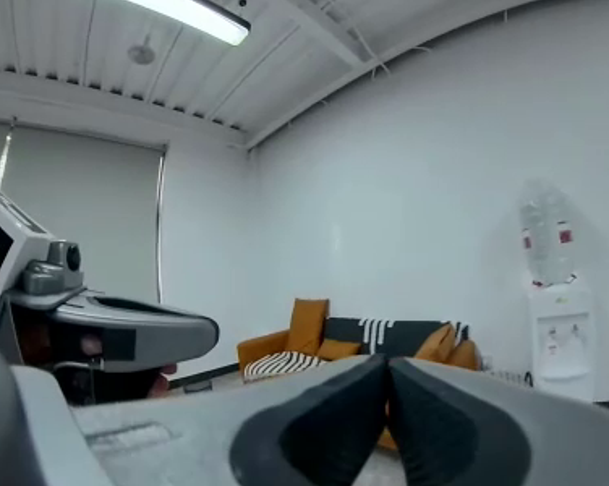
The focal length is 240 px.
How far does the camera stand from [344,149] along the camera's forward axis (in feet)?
6.981

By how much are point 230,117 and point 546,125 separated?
3172 millimetres

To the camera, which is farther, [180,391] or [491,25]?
[180,391]

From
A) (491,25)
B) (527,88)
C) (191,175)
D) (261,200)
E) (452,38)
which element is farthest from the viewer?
(261,200)

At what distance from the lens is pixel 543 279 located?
792mm

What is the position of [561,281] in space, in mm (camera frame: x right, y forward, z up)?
(1177, 727, -202)

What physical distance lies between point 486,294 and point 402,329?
64.3 centimetres

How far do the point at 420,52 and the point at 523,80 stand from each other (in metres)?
0.920

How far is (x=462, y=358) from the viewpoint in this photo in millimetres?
1050

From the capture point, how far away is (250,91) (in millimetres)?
2415

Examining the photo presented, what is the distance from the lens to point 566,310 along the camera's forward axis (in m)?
0.647

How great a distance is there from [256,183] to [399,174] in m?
2.135

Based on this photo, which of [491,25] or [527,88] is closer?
[527,88]

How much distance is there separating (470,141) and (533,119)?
43.8 centimetres

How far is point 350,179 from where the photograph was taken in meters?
2.050

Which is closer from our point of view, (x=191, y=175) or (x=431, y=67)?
(x=431, y=67)

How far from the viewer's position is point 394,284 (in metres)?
1.684

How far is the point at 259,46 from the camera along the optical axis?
1.815 m

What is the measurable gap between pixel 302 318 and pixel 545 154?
2322 mm

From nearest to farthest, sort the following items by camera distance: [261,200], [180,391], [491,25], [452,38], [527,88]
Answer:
[527,88], [491,25], [452,38], [180,391], [261,200]

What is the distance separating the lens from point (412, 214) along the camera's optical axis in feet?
5.210

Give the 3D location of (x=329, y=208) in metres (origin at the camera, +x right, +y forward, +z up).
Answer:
(0.222, 2.227, 0.319)

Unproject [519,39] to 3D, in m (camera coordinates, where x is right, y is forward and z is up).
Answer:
(1.351, 0.925, 1.452)
